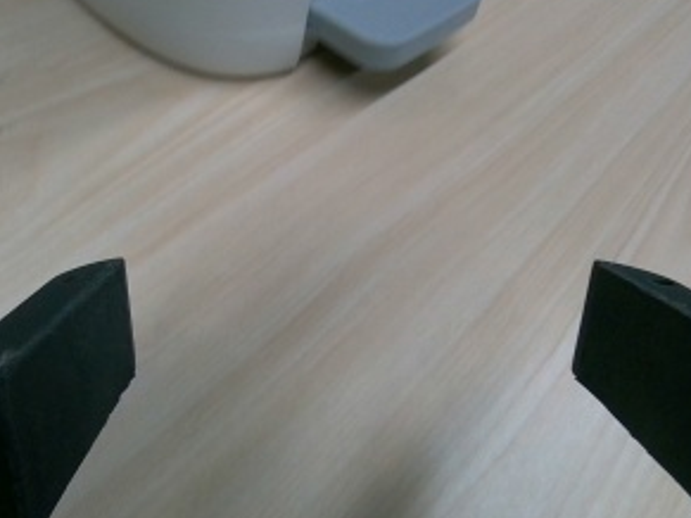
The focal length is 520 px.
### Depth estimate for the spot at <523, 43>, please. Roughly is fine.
about 9 inches

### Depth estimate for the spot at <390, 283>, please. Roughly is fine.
about 6 inches

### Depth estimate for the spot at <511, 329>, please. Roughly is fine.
about 6 inches

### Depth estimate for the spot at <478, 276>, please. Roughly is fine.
about 7 inches

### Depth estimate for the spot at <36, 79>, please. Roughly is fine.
about 7 inches

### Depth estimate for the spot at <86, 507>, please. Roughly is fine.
about 5 inches

